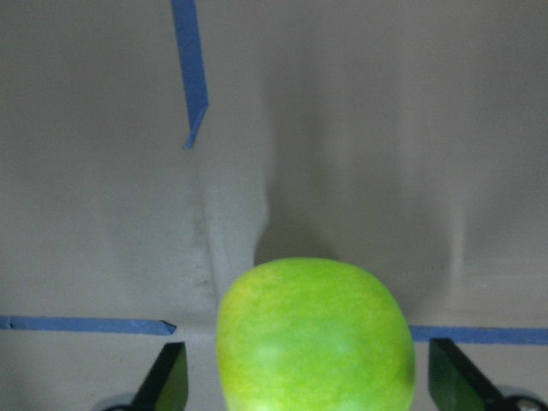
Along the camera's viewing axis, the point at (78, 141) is 18.6 cm out.
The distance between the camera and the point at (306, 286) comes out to 15.6 cm.
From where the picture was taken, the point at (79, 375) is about 24.5 cm away.
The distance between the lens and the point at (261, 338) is 15.0 cm.
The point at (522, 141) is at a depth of 15.5 cm.
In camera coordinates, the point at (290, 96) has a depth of 16.3 cm.
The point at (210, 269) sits 20.1 cm from the camera.
